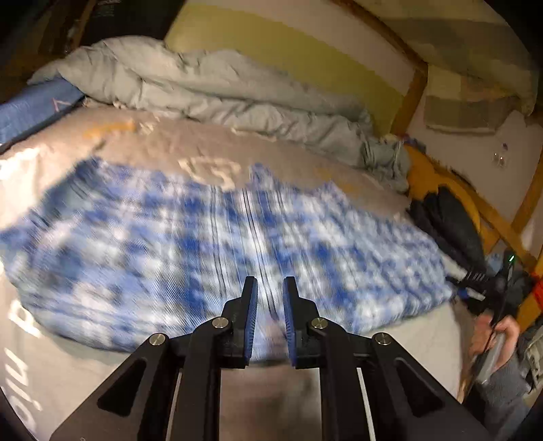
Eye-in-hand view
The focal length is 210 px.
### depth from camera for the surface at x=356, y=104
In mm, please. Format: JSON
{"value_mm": 840}

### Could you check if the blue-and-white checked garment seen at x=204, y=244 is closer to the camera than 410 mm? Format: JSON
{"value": true}

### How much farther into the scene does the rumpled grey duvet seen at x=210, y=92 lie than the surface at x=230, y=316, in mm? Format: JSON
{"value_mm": 446}

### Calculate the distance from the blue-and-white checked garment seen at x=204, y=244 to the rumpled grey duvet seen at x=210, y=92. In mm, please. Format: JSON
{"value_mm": 576}

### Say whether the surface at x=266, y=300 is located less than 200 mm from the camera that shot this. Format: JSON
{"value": true}

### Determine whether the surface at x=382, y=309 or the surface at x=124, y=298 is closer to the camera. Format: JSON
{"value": "surface at x=124, y=298"}

